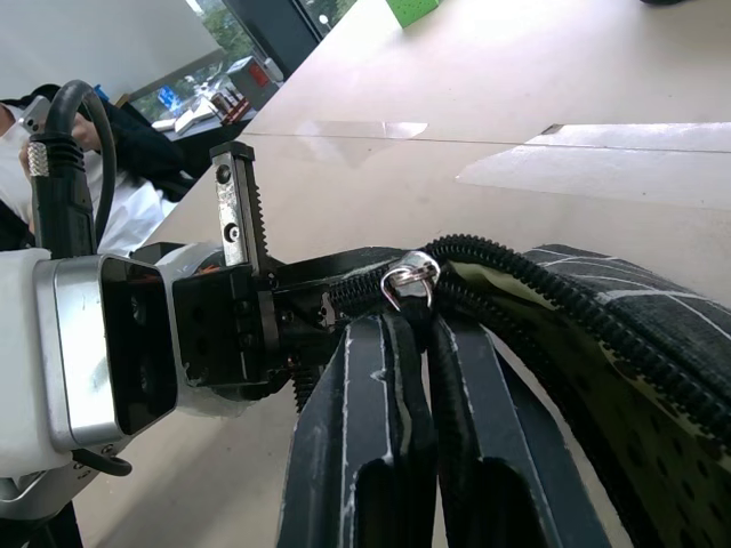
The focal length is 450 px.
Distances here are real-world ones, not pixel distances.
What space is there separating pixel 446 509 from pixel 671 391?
1.43 inches

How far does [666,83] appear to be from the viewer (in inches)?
8.98

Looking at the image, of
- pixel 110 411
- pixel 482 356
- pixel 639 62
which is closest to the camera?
pixel 482 356

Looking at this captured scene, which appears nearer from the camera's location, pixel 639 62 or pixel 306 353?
pixel 306 353

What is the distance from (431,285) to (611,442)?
0.041m

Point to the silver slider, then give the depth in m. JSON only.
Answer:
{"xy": [409, 279], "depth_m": 0.091}

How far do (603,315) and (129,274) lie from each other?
0.347ft

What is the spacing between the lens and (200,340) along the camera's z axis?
0.128 meters

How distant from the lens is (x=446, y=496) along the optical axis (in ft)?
0.205

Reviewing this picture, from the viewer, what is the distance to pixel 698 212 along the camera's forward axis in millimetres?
183

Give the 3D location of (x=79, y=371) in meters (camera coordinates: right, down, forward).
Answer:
(-0.060, 0.021, 0.096)

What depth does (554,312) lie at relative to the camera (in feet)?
0.251

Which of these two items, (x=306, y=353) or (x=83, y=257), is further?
(x=306, y=353)

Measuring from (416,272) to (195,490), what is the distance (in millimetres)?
247

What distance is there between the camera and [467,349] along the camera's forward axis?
0.246 feet

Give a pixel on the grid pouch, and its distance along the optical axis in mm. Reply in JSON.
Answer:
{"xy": [641, 344], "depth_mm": 67}

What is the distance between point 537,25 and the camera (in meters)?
0.325

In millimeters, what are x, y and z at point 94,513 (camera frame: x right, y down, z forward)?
(-186, 168, 313)

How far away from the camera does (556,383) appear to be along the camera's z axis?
0.078 meters
